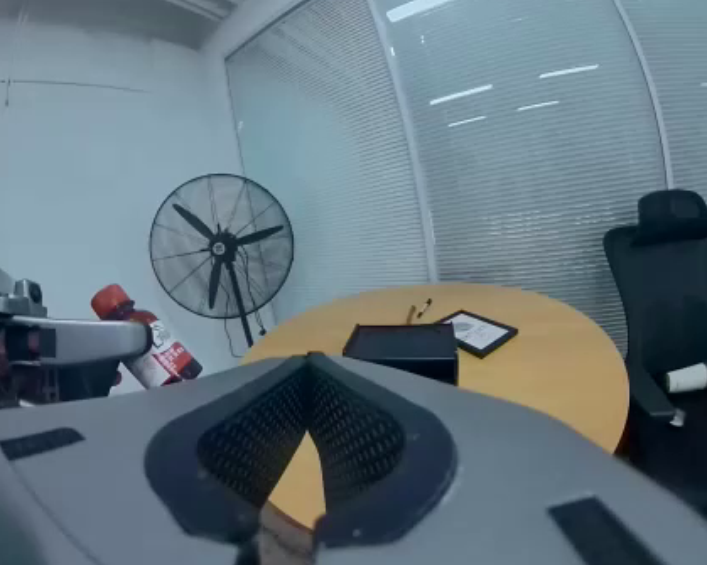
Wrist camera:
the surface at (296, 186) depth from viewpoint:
132.4 cm
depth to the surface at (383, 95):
98.5 cm
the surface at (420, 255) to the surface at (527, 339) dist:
64.8 cm
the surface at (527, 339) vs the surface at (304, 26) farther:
the surface at (304, 26)
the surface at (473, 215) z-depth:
103.7 cm
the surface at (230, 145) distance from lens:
138.8 cm
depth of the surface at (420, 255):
118.7 cm
